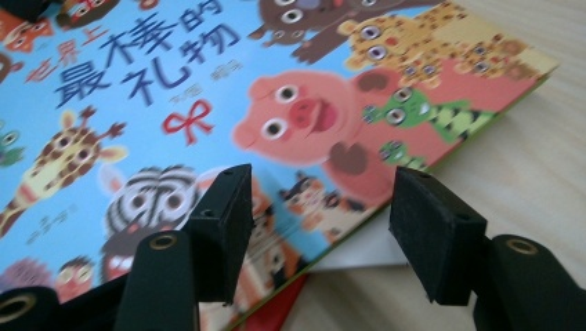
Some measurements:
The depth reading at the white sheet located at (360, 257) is 9.8 centimetres.
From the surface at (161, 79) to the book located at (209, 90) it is 3.2 centimetres.
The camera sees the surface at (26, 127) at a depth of 15.2 centimetres.
